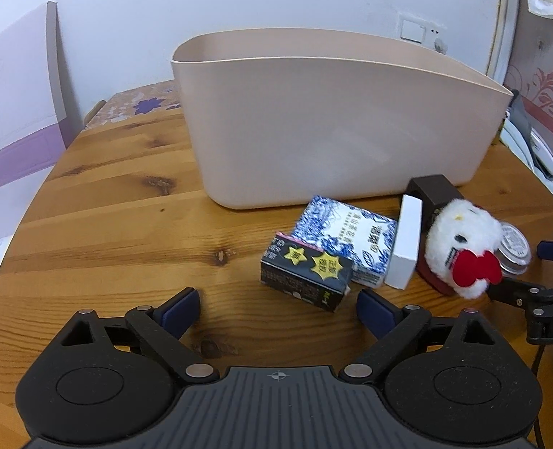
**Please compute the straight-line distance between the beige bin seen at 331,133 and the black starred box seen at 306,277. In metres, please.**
0.09 m

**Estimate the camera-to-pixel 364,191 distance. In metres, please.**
0.20 m

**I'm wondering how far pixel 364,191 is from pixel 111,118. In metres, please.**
0.43 m

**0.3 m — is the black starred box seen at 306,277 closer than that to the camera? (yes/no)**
yes

